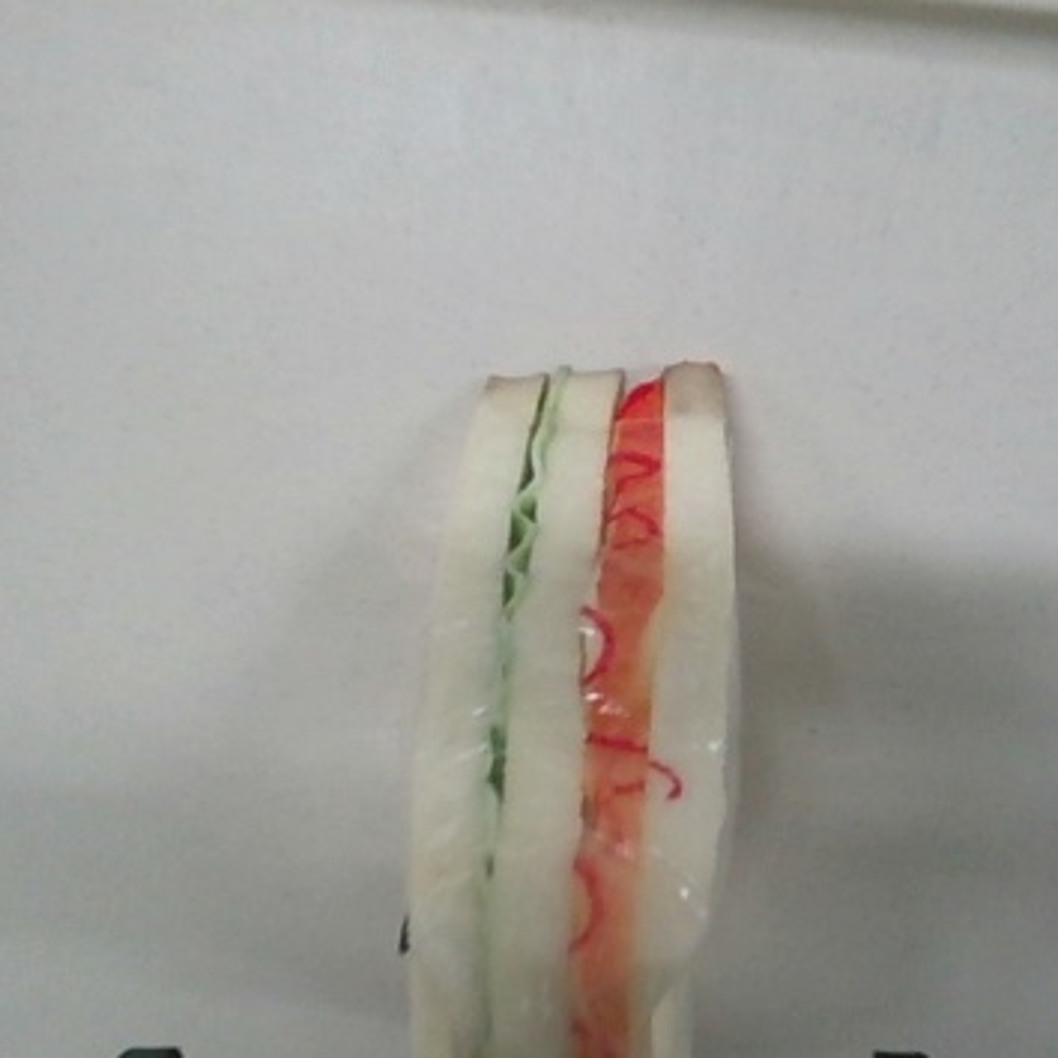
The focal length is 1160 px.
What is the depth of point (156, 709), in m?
0.253
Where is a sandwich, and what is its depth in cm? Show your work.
Pixel: (572, 832)
Edges: (409, 833), (722, 859)
Size in pixels = √((722 − 409)² + (859 − 833)²) = 314 px
Physical size ≈ 4.7 cm
Depth = focal length × physical size ÷ size in pixels = 1160 × 4.7 ÷ 314 = 17.4 cm
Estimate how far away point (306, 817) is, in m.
0.258
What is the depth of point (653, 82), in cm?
20.9
